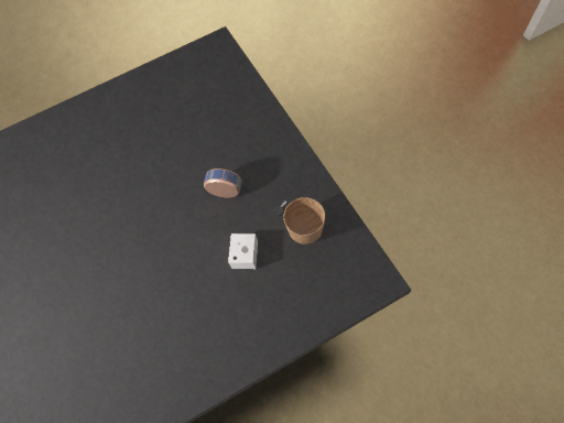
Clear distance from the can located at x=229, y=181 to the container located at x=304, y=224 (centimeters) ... 12.6 centimeters
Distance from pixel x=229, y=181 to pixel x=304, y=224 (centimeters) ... 19.6 centimeters
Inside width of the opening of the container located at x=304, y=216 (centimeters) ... 8.6 centimeters
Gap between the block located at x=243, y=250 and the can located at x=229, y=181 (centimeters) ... 10.5 centimeters
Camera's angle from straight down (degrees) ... 26°
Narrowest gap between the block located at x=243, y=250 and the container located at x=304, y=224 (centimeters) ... 7.0 centimeters
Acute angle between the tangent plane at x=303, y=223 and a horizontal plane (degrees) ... 0°
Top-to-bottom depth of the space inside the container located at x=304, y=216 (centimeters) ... 6.3 centimeters
